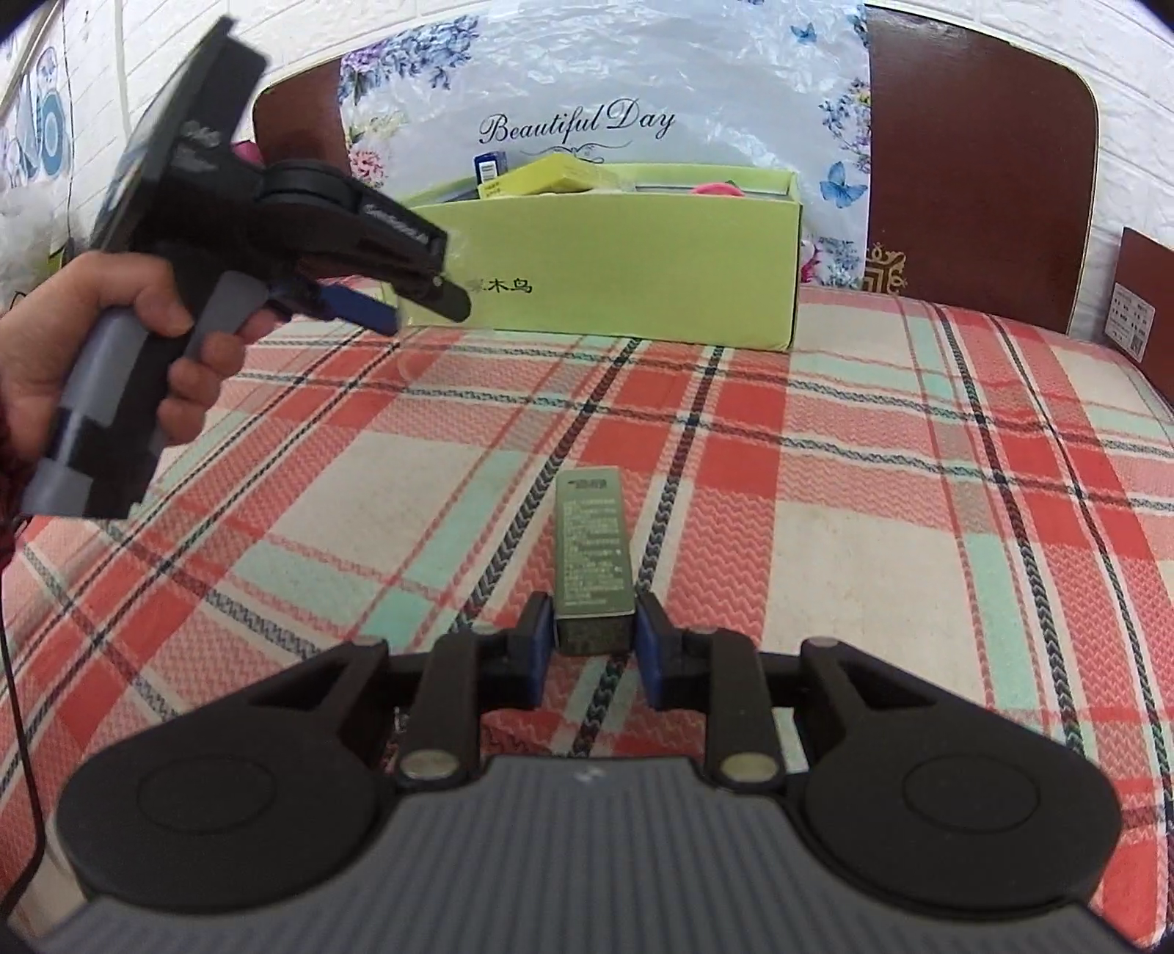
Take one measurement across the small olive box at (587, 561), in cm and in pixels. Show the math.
Real span ~ 2.0 cm
Edge pixels: (555, 561), (629, 561)
Span in the image = 629 - 555 = 74 px
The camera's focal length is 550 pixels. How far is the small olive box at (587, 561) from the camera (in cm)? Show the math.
Depth = focal length * real span / span in the image = 550 * 2.0 / 74 = 14.9 cm
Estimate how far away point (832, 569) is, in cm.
17.7
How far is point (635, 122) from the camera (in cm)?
37.2
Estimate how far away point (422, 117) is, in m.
0.413
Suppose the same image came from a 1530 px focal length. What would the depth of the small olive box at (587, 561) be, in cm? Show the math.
Depth = focal length * real span / span in the image = 1530 * 2.0 / 74 = 41.4 cm
